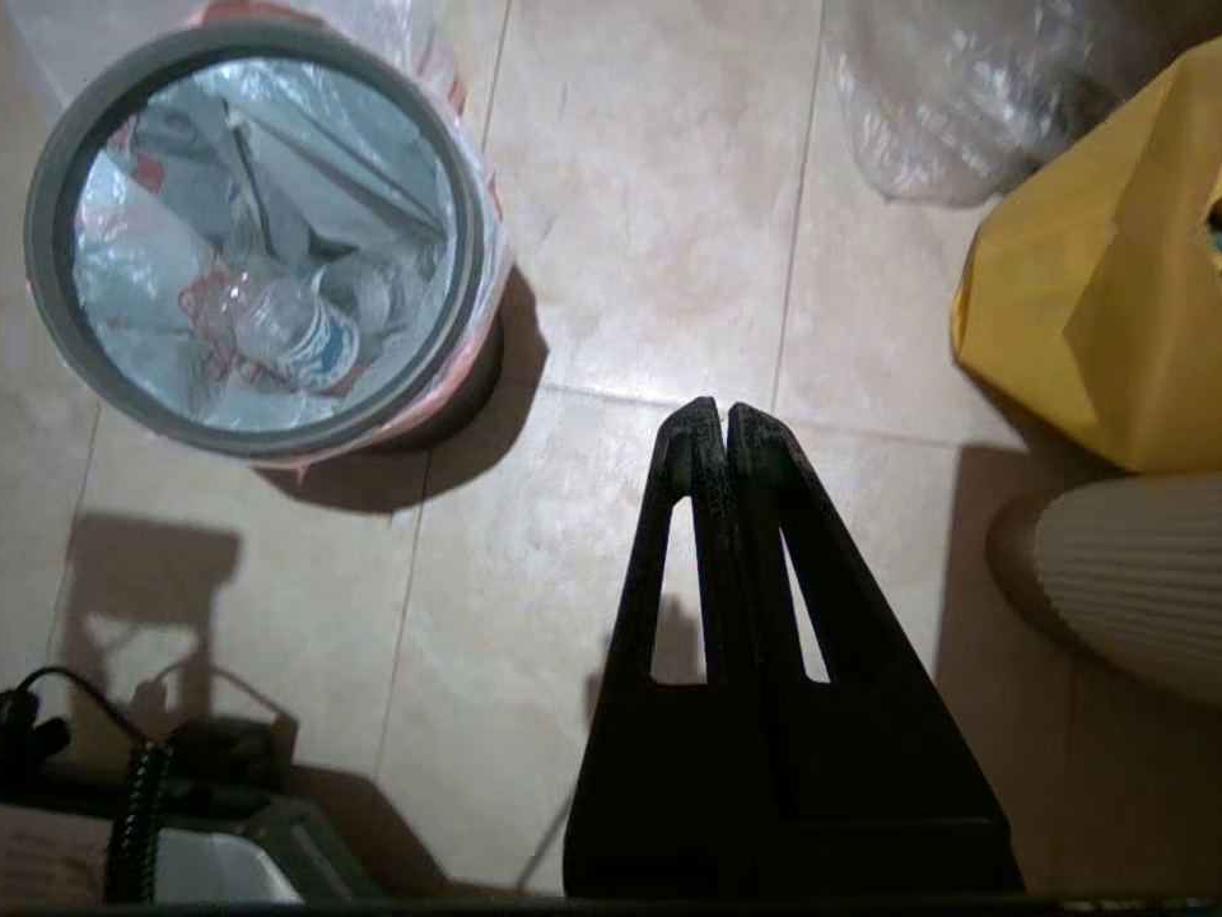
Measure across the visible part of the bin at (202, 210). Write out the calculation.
True span ≈ 27.9 cm
Opposite edges: (50, 134), (480, 349)
Span in the image = √((480 - 50)² + (349 - 134)²) = 481 px
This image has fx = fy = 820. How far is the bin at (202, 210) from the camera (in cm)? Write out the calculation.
Distance from the camera = focal length × true span / span in the image = 820 × 27.9 / 481 = 47.6 cm
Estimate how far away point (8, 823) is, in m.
0.47
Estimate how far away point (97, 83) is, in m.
0.48
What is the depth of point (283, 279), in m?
0.56
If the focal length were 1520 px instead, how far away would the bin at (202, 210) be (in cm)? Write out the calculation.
Distance from the camera = focal length × true span / span in the image = 1520 × 27.9 / 481 = 88.2 cm
